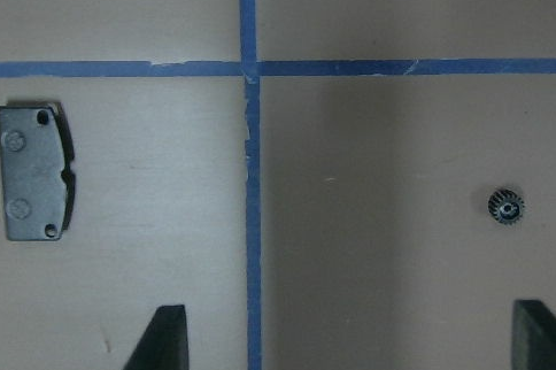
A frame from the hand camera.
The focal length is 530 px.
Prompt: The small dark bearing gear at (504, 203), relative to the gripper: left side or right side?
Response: For the small dark bearing gear at (504, 203), it's right.

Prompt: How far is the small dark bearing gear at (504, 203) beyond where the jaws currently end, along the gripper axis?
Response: I'd say 18.1 centimetres.

